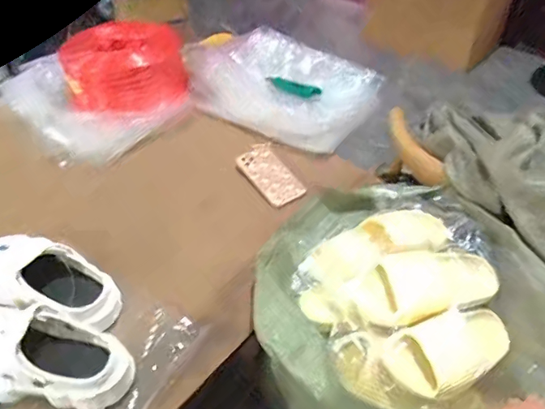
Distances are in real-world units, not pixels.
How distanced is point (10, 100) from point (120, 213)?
1.369ft

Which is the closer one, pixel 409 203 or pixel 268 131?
pixel 409 203

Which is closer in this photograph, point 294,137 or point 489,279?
point 489,279

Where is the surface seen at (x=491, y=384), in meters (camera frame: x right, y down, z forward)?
(0.320, 0.263, 0.679)

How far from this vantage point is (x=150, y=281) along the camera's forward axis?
0.856 meters

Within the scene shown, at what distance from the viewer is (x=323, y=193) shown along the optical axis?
848 mm

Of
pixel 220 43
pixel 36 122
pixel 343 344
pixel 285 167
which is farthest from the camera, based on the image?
pixel 220 43

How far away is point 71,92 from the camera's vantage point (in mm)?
1074

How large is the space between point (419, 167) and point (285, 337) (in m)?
0.452

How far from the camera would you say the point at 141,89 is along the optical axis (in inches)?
42.76

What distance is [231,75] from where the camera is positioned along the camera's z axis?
1013 mm

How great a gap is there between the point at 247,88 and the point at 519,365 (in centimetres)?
71.6

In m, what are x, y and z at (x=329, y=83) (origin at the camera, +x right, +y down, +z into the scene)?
(0.134, -0.283, 1.091)

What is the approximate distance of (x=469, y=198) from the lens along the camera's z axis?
2.612ft

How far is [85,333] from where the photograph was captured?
2.130ft

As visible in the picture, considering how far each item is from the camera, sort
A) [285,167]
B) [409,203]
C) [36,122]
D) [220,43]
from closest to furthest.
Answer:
[409,203], [285,167], [36,122], [220,43]

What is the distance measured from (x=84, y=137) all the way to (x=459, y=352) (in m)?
0.844

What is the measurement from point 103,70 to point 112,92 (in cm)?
5.2

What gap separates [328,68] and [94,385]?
84.0cm

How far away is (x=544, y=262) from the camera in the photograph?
0.695m

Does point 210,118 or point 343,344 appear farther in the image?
point 210,118

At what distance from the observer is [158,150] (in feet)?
3.318

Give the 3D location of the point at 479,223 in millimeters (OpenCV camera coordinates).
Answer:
(346, 32, 775)
